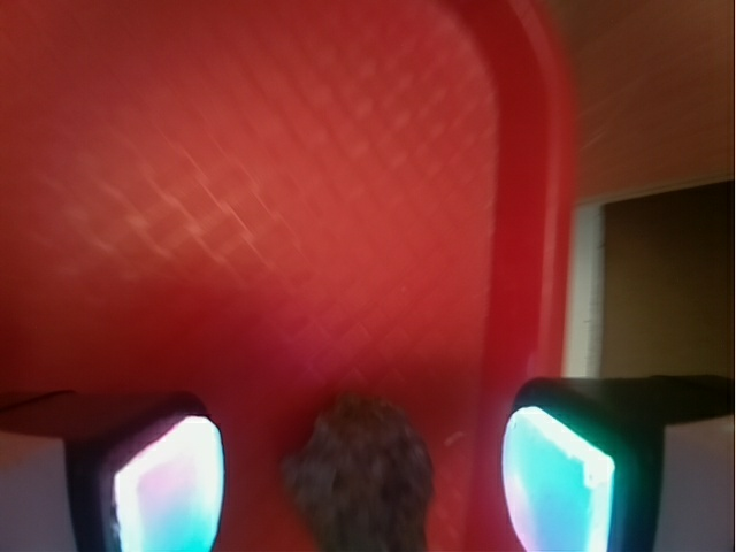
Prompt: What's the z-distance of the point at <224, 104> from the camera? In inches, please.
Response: 4.3 inches

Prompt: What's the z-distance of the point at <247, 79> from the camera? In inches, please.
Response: 4.4 inches

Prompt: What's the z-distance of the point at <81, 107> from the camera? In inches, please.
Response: 3.7 inches

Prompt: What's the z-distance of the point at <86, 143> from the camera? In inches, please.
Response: 3.7 inches

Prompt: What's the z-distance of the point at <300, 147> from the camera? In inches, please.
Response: 4.6 inches

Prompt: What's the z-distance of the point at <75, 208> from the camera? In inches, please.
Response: 3.6 inches

